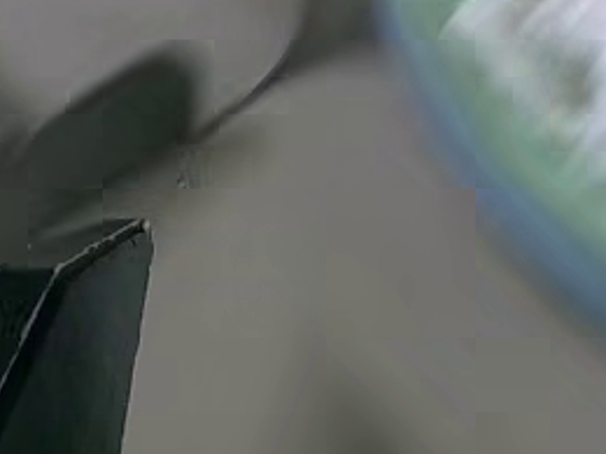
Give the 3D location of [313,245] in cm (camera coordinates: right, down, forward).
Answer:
(0.2, 0.3, 17.4)

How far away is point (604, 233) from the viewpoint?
147 millimetres

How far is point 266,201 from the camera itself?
0.18 metres

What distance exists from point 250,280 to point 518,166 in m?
0.05

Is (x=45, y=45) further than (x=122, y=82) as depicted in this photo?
Yes

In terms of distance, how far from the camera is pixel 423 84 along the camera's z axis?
6.78 inches

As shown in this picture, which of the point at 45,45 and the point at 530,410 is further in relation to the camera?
the point at 45,45

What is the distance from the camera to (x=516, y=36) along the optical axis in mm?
174

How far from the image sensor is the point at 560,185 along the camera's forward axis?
0.16 metres

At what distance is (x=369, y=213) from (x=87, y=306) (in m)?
0.10

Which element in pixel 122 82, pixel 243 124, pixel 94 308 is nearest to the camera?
pixel 94 308

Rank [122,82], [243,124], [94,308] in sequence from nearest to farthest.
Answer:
[94,308] → [122,82] → [243,124]

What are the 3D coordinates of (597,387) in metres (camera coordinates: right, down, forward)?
(0.053, 0.028, 0.165)

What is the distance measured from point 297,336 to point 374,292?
1.8 centimetres

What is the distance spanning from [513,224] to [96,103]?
75mm

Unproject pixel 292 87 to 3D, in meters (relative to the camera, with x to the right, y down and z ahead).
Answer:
(-0.002, -0.030, 0.196)

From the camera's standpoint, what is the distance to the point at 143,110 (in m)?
0.17

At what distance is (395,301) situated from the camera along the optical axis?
170 mm

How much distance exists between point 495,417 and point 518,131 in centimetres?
5.2

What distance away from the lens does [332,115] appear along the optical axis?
0.636 feet

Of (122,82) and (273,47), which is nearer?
(122,82)

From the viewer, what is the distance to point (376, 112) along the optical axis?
0.20 meters

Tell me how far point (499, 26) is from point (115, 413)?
0.377ft
